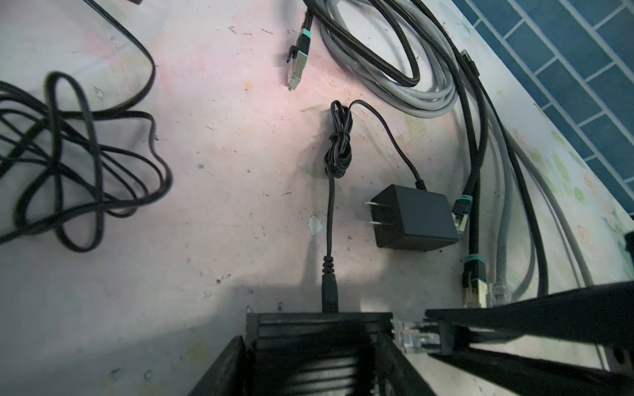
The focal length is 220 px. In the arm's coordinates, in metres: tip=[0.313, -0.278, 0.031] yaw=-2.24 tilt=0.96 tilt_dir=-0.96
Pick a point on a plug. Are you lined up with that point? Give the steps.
Plug: at (409, 337)
Going straight down, the gripper lands at: (306, 345)
Offset right in the image: about 0.042 m
Offset up in the image: about 0.002 m
Image right, in the arm's axes = (cos(yaw), sin(yaw)) = (cos(-2.24), sin(-2.24)) = (-0.620, -0.784)
Image up, in the arm's axes = (-sin(yaw), cos(yaw)) = (0.784, -0.620)
Move = offset right * image right + offset up * image up = 0.042 * (-0.620, -0.784) + 0.002 * (0.784, -0.620) = (-0.024, -0.034) m
Goal = tip + move = (0.313, -0.278) + (-0.024, -0.034) = (0.289, -0.312) m
Length of the move = sqrt((-0.024)^2 + (-0.034)^2) = 0.042 m
Lined up (within 0.02 m)? 0.042 >= 0.02, so no
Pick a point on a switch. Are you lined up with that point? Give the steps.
Switch: at (319, 326)
Going straight down, the gripper lands at: (306, 345)
Offset right in the image: about 0.004 m
Offset up in the image: about 0.007 m
Image right, in the arm's axes = (cos(yaw), sin(yaw)) = (cos(-2.24), sin(-2.24)) = (-0.620, -0.784)
Image up, in the arm's axes = (-sin(yaw), cos(yaw)) = (0.784, -0.620)
Move = offset right * image right + offset up * image up = 0.004 * (-0.620, -0.784) + 0.007 * (0.784, -0.620) = (0.003, -0.007) m
Goal = tip + move = (0.313, -0.278) + (0.003, -0.007) = (0.316, -0.285) m
Length of the move = sqrt(0.003^2 + (-0.007)^2) = 0.008 m
Lined up (within 0.02 m)? 0.008 < 0.02, so yes
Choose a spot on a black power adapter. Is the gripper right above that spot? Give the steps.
Black power adapter: at (415, 219)
Going straight down, the gripper lands at: (306, 345)
Offset right in the image: about 0.072 m
Offset up in the image: about 0.062 m
Image right, in the arm's axes = (cos(yaw), sin(yaw)) = (cos(-2.24), sin(-2.24)) = (-0.620, -0.784)
Image up, in the arm's axes = (-sin(yaw), cos(yaw)) = (0.784, -0.620)
Move = offset right * image right + offset up * image up = 0.072 * (-0.620, -0.784) + 0.062 * (0.784, -0.620) = (0.004, -0.095) m
Goal = tip + move = (0.313, -0.278) + (0.004, -0.095) = (0.317, -0.373) m
Length of the move = sqrt(0.004^2 + (-0.095)^2) = 0.095 m
Lined up (within 0.02 m)? 0.095 >= 0.02, so no
